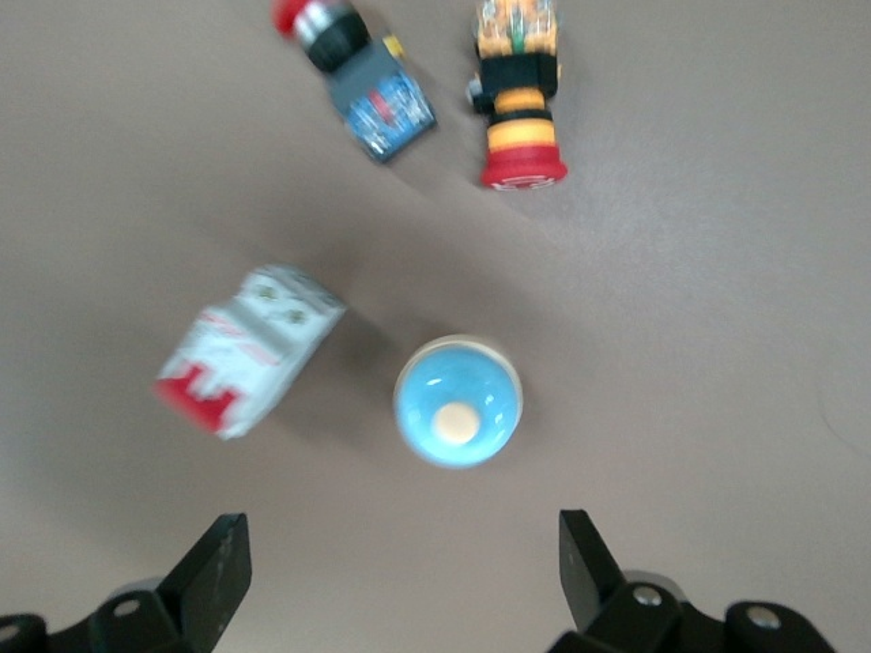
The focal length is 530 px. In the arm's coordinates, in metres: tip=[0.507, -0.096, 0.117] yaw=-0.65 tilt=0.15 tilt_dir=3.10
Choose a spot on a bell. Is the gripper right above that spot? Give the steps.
Bell: pixel (459, 403)
Going straight down, the gripper lands at: (433, 426)
Gap right in the picture ≈ 0.012 m
Gap up in the picture ≈ 0.011 m
Picture right, in the arm's axes = (cos(yaw), sin(yaw)) = (cos(-0.65), sin(-0.65)) = (0.796, -0.605)
Picture up, in the arm's axes = (-sin(yaw), cos(yaw)) = (0.605, 0.796)
Move = gap right × picture right + gap up × picture up = 0.012 × (0.796, -0.605) + 0.011 × (0.605, 0.796) = (0.016, 0.001) m
Goal = tip + move = (0.507, -0.096) + (0.016, 0.001) = (0.523, -0.095) m
Distance to move = √(0.016² + 0.001²) = 0.016 m
Lined up (within 0.02 m)? 0.016 < 0.02, so yes
